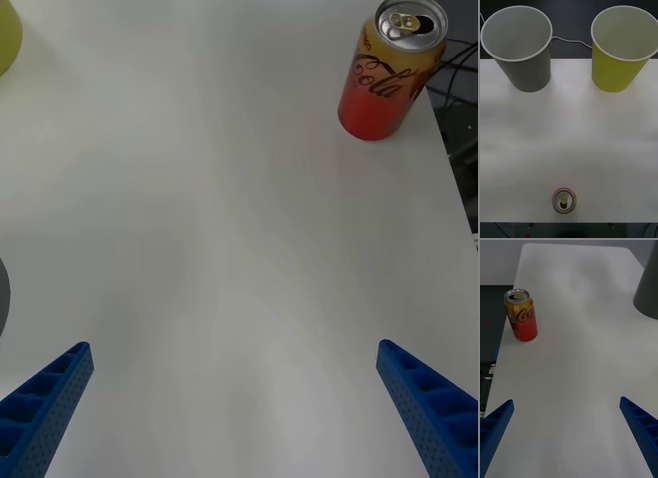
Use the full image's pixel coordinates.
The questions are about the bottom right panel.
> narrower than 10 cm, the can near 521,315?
yes
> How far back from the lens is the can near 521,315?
around 31.5 cm
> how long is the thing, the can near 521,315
around 12.5 cm
